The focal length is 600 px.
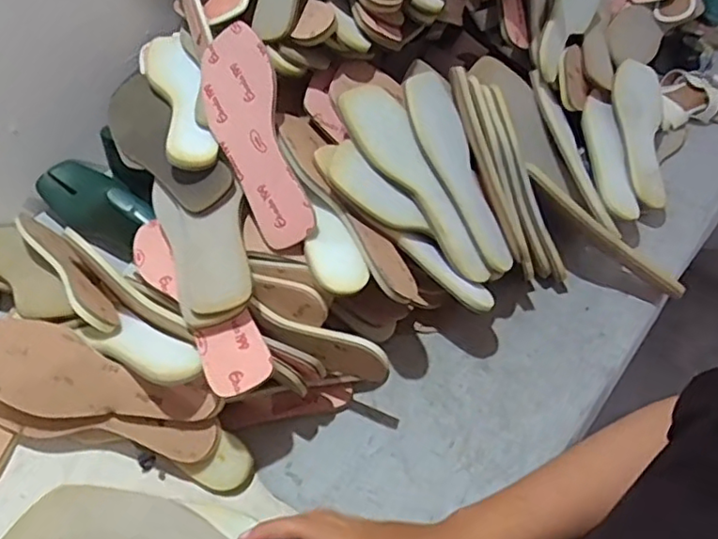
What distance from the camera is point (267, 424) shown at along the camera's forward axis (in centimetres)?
62.9

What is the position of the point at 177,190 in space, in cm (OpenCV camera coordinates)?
(-18.4, -8.0, 61.4)

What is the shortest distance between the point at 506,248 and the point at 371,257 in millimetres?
166

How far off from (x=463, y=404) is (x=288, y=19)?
435mm

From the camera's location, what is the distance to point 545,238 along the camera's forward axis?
681 millimetres

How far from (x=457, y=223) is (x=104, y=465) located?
42.7cm

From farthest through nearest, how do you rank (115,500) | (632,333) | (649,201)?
1. (649,201)
2. (632,333)
3. (115,500)

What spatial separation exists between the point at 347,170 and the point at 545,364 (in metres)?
0.305

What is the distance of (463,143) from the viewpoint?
25.86 inches

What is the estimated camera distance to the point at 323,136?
65.6cm

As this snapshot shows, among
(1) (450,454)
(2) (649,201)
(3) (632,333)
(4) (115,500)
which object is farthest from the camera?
(2) (649,201)

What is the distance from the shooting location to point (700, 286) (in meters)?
1.446

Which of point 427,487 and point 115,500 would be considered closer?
point 115,500

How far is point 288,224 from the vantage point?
58.8cm

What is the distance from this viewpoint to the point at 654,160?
0.793 m

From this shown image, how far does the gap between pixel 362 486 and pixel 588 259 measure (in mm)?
401

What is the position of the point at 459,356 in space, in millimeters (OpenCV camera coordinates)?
(112, 96, 672)

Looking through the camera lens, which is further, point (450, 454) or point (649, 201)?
point (649, 201)

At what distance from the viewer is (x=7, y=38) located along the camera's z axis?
2.130 ft

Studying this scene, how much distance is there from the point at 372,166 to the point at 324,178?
52 millimetres

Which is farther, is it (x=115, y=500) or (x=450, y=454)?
(x=450, y=454)

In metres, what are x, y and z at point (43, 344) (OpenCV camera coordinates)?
(-0.298, 0.070, 0.587)

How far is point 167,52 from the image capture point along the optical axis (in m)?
0.710
